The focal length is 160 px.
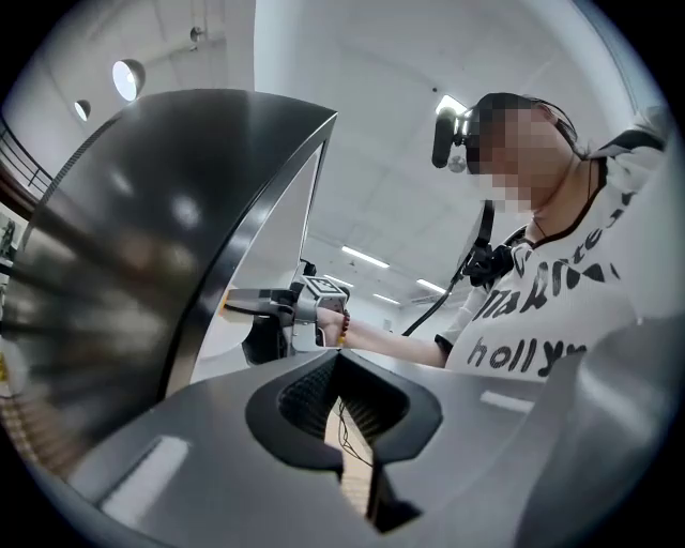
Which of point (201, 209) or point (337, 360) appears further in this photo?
point (337, 360)

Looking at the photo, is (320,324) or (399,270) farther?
(399,270)

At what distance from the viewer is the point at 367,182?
281.0cm

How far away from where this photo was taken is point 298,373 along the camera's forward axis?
0.076m

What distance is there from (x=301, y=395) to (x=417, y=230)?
406.7 centimetres

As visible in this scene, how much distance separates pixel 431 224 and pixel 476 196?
1115 millimetres

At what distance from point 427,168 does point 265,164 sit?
3036 millimetres

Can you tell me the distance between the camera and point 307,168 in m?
0.149

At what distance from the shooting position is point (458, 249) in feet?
11.750

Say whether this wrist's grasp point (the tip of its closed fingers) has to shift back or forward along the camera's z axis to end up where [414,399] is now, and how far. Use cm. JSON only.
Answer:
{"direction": "back", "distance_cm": 5.8}

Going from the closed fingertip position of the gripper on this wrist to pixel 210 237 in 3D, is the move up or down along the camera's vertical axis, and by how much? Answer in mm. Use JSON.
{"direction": "up", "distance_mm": 69}

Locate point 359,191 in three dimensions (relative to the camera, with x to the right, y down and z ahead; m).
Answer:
(0.379, -1.639, 3.052)

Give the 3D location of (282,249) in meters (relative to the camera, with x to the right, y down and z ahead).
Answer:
(-0.130, -0.050, 0.348)

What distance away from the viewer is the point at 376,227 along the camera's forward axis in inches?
153.11

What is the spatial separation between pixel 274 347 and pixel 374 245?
181.21 inches

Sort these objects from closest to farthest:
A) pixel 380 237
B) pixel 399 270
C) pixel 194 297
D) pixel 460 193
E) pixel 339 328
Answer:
pixel 194 297, pixel 339 328, pixel 460 193, pixel 380 237, pixel 399 270

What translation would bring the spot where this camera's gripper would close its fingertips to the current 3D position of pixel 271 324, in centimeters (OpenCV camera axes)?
(-10.2, 1.9, 9.6)

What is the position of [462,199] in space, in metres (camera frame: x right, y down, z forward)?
(2.244, -1.329, 2.399)

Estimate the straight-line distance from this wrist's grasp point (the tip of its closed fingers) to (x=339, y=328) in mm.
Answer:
145

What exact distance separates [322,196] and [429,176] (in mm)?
2229

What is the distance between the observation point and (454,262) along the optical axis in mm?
4078

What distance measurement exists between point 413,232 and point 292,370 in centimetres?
410.7

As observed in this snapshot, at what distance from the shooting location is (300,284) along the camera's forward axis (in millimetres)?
253

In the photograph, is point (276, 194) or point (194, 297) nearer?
point (194, 297)

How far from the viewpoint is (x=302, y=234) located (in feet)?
0.926

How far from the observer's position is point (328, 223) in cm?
423.5

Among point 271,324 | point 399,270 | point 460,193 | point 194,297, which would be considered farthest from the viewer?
point 399,270
